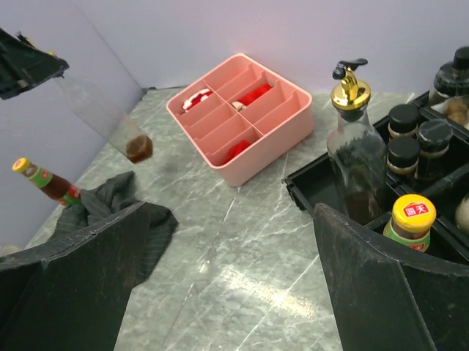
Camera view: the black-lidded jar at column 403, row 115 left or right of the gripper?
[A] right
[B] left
[A]
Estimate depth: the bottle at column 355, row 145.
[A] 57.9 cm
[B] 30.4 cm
[B]
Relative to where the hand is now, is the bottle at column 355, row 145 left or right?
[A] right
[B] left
[A]
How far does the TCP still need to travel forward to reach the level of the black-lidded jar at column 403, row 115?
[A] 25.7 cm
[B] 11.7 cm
[A]
